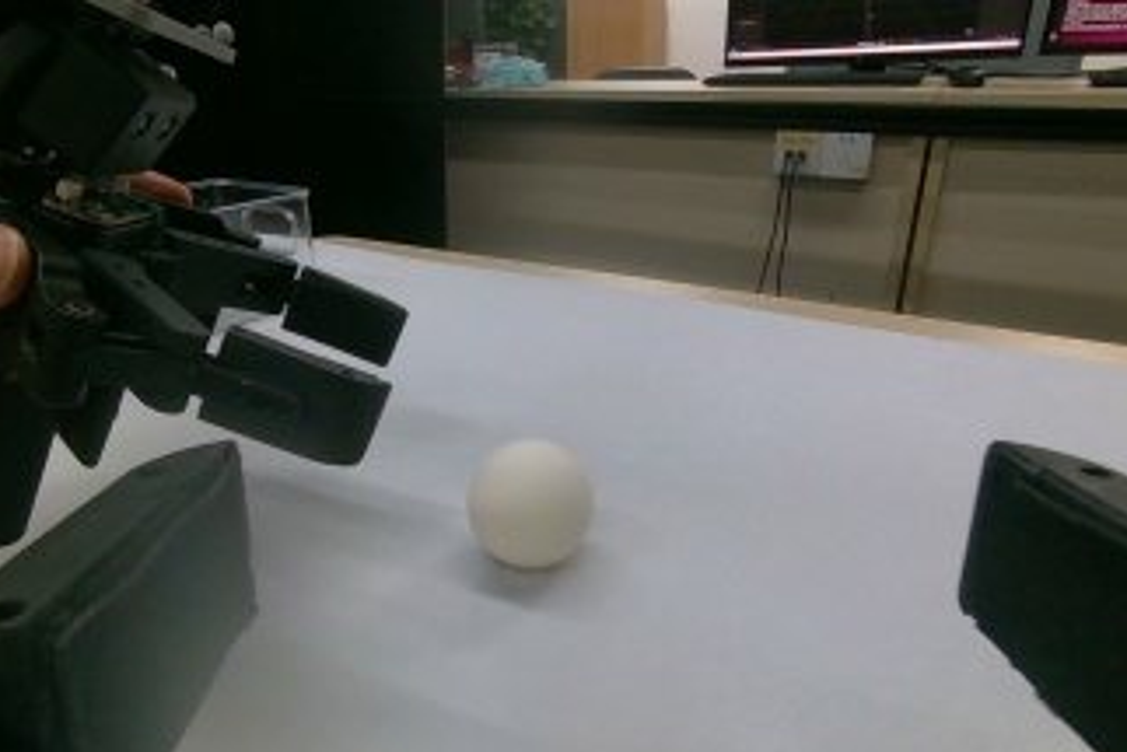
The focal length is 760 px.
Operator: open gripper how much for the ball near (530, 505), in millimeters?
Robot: 39 mm.
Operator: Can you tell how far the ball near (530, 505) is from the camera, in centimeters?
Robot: 22.6 cm.
